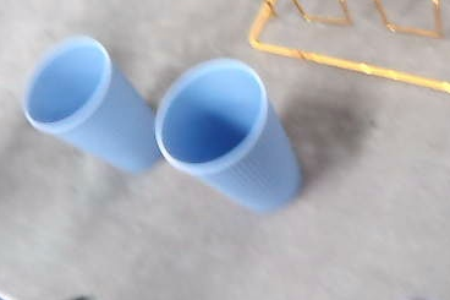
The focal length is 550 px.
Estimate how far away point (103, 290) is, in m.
0.48
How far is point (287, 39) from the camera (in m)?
0.51
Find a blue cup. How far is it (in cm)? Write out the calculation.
Location: (218, 129)
Endpoints: (190, 70), (255, 210)
Size in the image = sqrt((255 - 190)**2 + (210 - 70)**2) = 154 px
Real size ~ 11.8 cm
Distance from the camera = focal length * real size / size in the image = 550 * 11.8 / 154 = 42.1 cm
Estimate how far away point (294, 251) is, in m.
0.43
